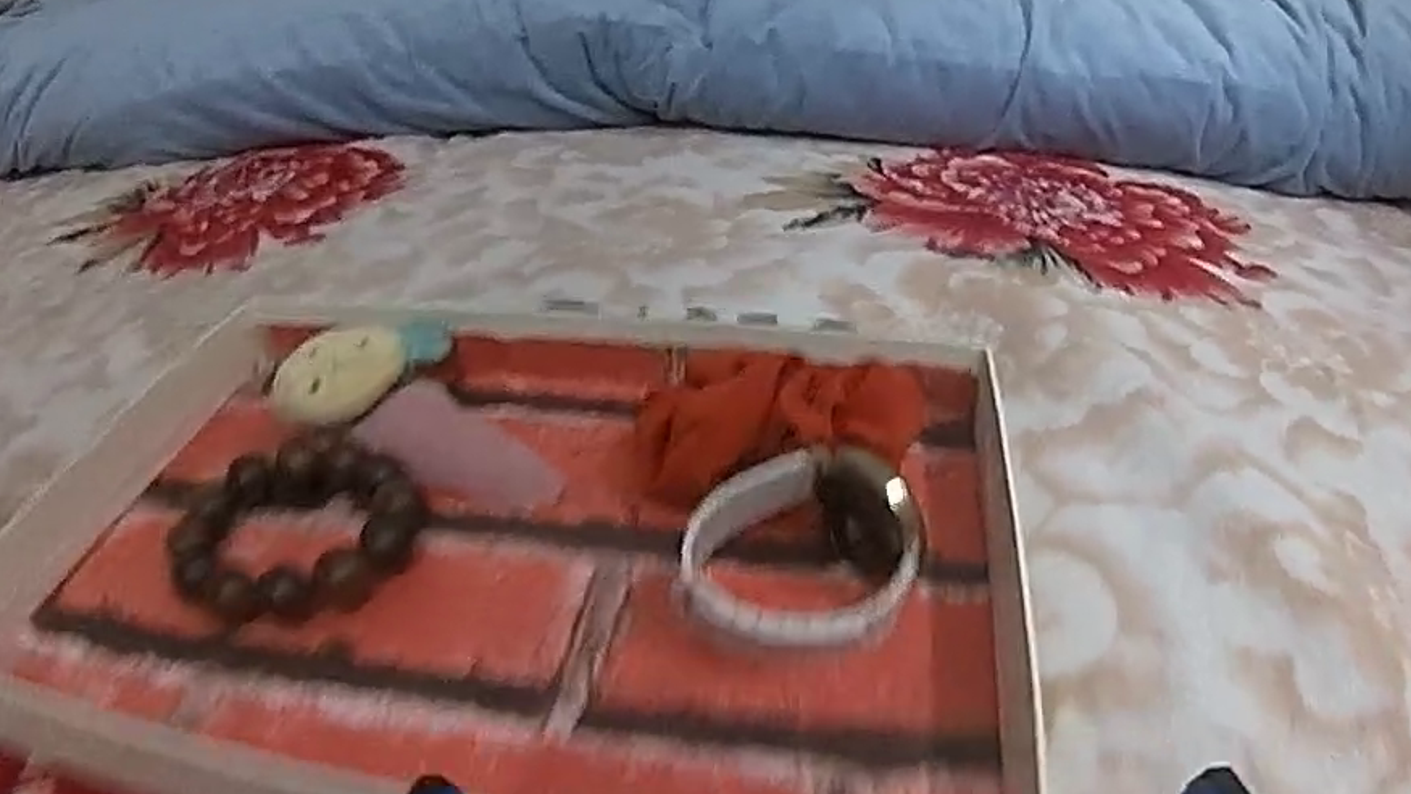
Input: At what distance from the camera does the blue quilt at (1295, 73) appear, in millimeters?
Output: 653 millimeters.
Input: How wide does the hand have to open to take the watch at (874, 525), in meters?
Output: 0.069 meters.
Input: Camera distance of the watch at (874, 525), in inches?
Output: 11.5 inches.
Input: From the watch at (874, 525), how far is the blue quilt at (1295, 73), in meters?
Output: 0.605 meters.
